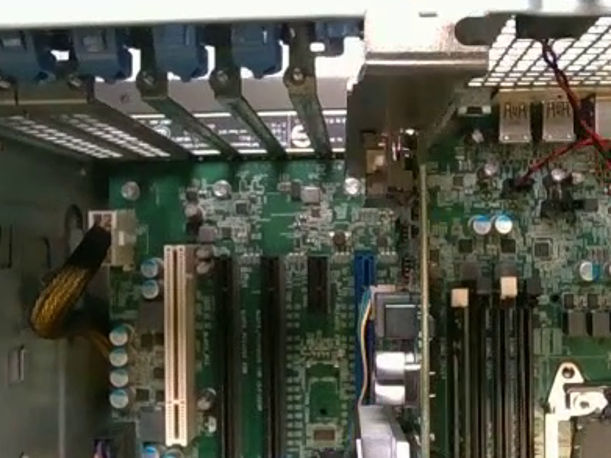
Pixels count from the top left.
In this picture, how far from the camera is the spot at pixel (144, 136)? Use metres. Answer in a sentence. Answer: Seen from the camera, the spot at pixel (144, 136) lies at a depth of 0.227 m.
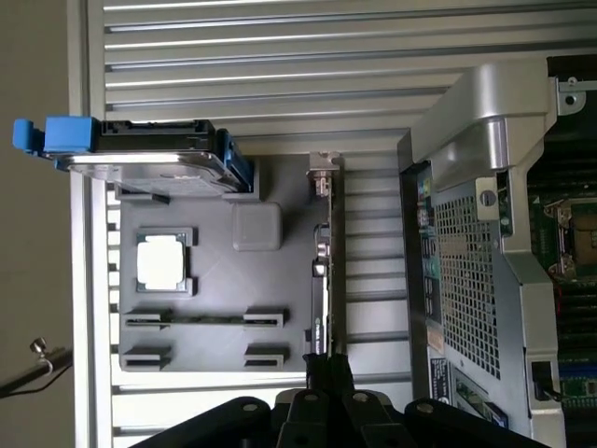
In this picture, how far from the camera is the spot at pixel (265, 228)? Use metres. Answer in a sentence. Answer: Seen from the camera, the spot at pixel (265, 228) lies at a depth of 0.213 m.
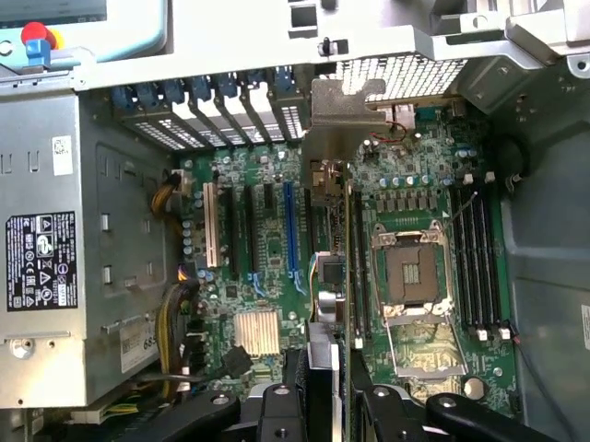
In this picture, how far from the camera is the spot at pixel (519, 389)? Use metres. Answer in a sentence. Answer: Seen from the camera, the spot at pixel (519, 389) lies at a depth of 0.340 m.
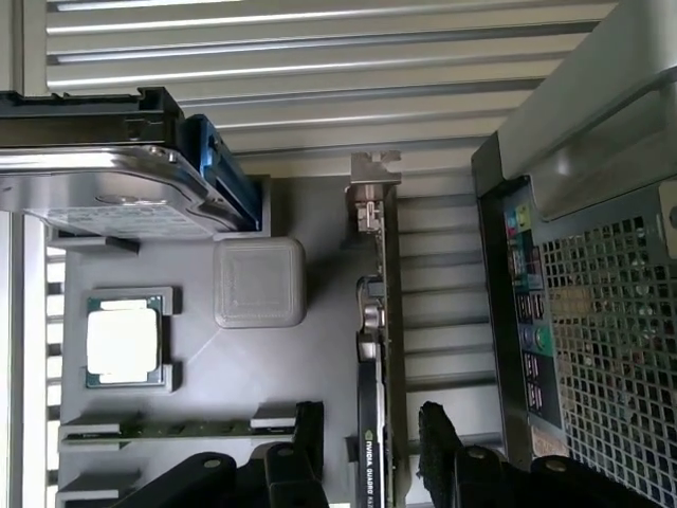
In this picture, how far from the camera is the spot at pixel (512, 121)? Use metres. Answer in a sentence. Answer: Seen from the camera, the spot at pixel (512, 121) lies at a depth of 0.214 m.
